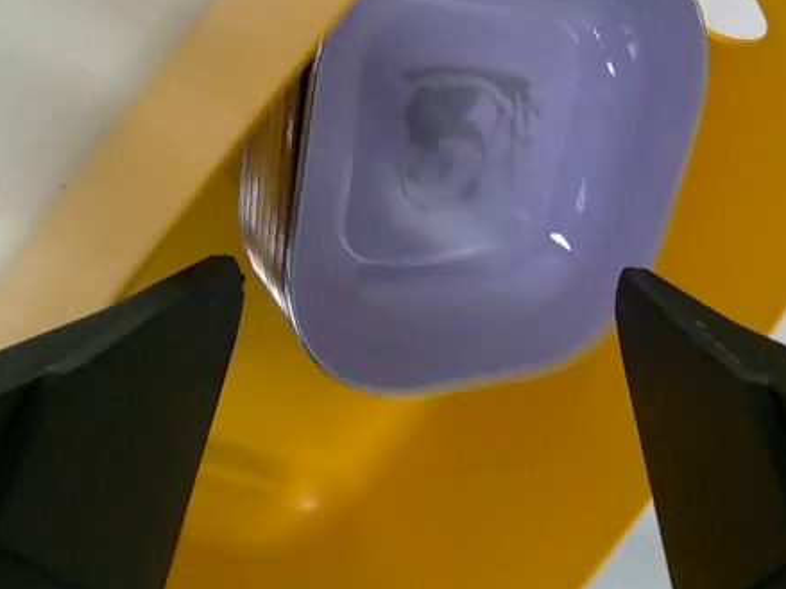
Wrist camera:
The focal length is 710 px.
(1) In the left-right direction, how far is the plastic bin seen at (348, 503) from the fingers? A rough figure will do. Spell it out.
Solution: Left: four centimetres
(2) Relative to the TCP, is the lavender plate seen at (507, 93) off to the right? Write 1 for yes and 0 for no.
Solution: 1
